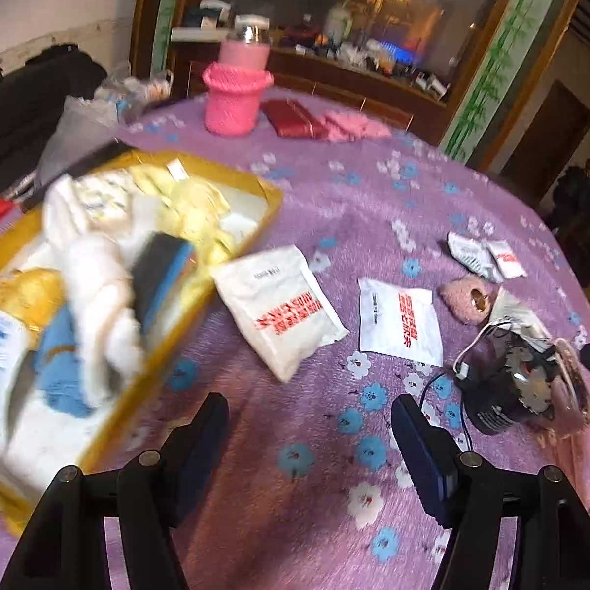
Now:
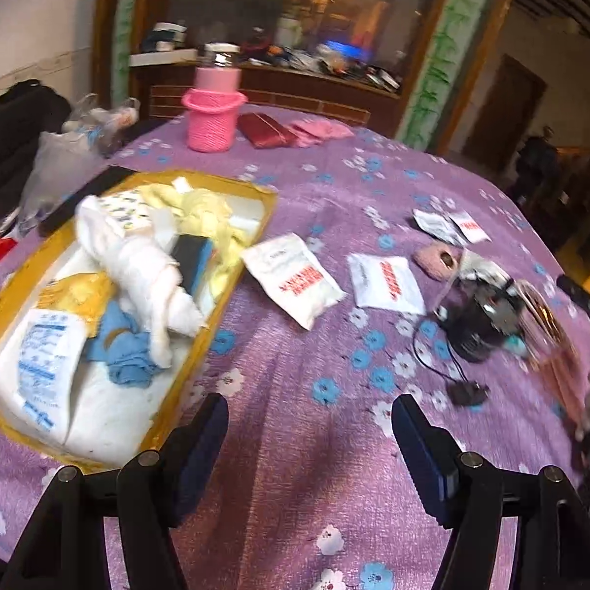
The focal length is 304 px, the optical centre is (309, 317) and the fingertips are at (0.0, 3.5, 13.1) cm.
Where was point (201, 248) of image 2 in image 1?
[175, 253]
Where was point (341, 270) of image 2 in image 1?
[348, 298]
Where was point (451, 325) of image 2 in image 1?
[470, 387]
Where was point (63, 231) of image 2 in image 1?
[36, 213]
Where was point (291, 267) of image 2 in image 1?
[280, 293]
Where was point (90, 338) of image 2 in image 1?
[32, 351]
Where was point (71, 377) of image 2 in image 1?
[8, 393]
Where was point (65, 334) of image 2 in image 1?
[5, 343]
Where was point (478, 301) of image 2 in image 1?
[510, 366]
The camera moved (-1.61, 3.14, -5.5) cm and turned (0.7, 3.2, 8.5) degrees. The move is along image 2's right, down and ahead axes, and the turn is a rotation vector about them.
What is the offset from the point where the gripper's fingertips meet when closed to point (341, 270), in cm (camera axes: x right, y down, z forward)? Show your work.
Same point in image 1: (348, 298)
Lens distortion: small
With the camera's turn undone = (348, 298) rotated by (-0.7, -3.2, -8.5) degrees = (328, 298)
Parallax in y = 298 - 270 = 28 px
Pixels from centre = 298 - 317 = -19 px
Depth = (focal length * move down - pixels from centre * move ahead) / parallax = (304 * 3.14 - (-19) * (-5.5)) / 28 = (954.56 - 104.5) / 28 = 850.06 / 28 = 30.4 cm
Right of the camera = (x - centre x) * depth / focal length = (341 - 309) * 30.4 / 304 = 3.2 cm
Down from the camera = (y - centre y) * depth / focal length = (270 - 317) * 30.4 / 304 = -4.7 cm
From the fingertips = (right, down, depth) - fingertips = (3.2, -4.7, 30.4) - (0.0, 3.5, 13.1) = (3.2, -8.2, 17.3) cm
Would closing now pinch that exact spot? no
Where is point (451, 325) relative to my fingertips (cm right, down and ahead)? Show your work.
Same point in image 1: (470, 387)
Lens distortion: too large to triangulate
Depth by eye: about 27.2 cm
Right of the camera: about 13.7 cm
Down from the camera: about 0.8 cm
From the fingertips = (right, down, depth) - fingertips = (13.7, 0.8, 27.2) - (0.0, 3.5, 13.1) = (13.7, -2.7, 14.1) cm
Would closing now pinch that exact spot? no
